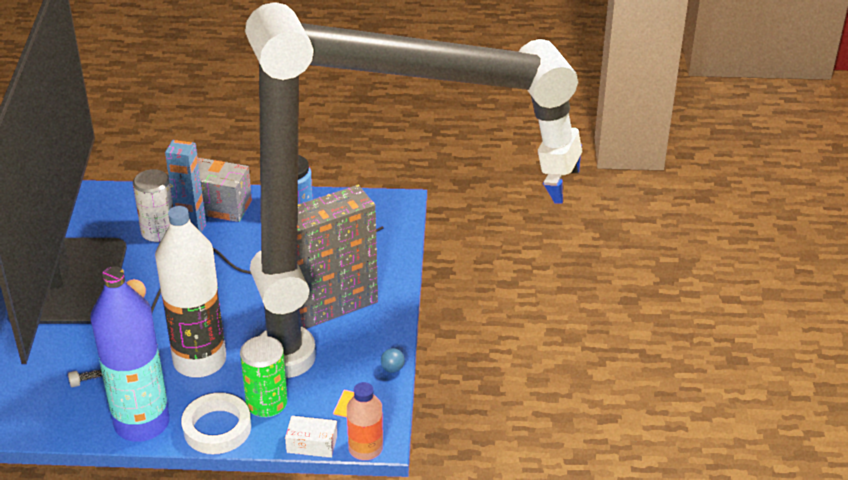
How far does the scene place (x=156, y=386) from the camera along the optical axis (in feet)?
6.870

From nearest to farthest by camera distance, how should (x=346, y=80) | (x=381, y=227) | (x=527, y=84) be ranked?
(x=527, y=84) → (x=381, y=227) → (x=346, y=80)

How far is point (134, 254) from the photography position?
2.480 m

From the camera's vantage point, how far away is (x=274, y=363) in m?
2.108

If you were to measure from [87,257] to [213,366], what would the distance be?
1.239 feet

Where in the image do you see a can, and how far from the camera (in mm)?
[153,203], 2444 mm

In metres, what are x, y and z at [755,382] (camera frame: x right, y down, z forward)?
(0.766, 0.329, 3.178)

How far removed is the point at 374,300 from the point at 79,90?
65.8cm

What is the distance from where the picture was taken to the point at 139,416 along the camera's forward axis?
82.87 inches

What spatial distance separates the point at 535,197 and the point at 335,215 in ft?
5.079

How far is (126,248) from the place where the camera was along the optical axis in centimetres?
248.6

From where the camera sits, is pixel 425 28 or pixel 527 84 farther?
pixel 425 28

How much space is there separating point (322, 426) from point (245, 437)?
0.412 ft

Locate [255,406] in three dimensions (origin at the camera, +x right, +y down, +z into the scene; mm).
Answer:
(-265, 262, 2162)

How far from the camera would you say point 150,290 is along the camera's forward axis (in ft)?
7.896

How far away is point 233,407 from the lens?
7.131 ft

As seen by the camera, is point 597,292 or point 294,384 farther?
point 597,292

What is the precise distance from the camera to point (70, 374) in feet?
7.271
